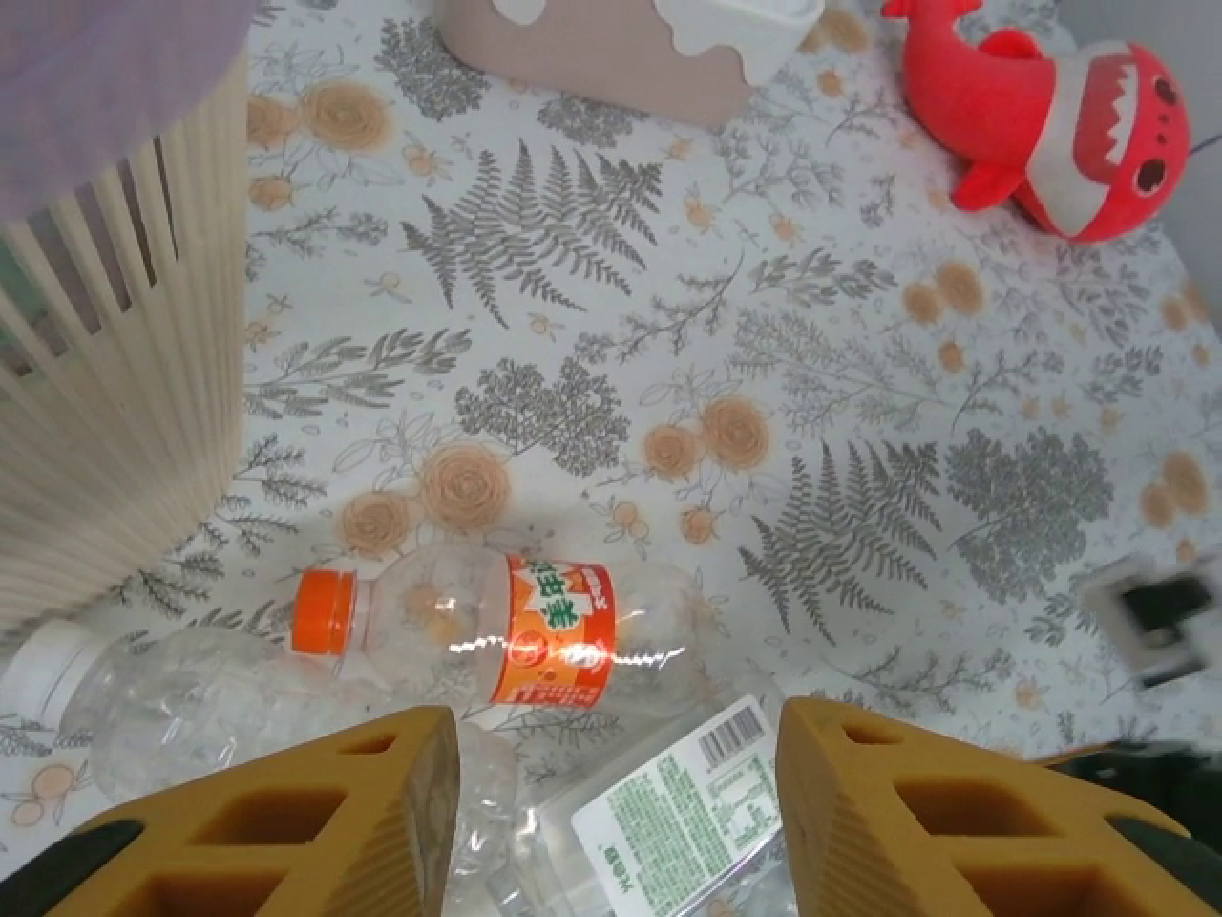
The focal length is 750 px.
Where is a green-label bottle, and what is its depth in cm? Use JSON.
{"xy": [678, 812], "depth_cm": 29.3}
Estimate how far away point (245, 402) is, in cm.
31.5
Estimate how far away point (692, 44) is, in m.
0.382
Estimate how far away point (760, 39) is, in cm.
38.0
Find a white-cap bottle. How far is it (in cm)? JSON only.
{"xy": [48, 669], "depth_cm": 23.0}
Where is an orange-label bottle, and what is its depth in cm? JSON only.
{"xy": [518, 633], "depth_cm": 27.0}
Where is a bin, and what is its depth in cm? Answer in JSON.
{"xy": [115, 383], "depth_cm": 14.4}
